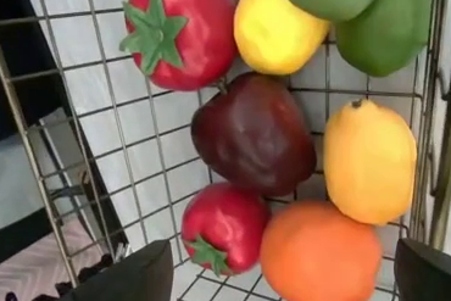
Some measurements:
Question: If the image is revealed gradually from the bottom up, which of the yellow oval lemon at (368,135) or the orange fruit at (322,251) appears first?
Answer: the orange fruit

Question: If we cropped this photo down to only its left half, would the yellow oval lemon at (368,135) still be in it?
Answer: no

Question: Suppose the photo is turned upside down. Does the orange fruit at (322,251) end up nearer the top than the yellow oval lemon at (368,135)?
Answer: yes

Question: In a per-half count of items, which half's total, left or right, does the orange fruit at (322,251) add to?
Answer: right

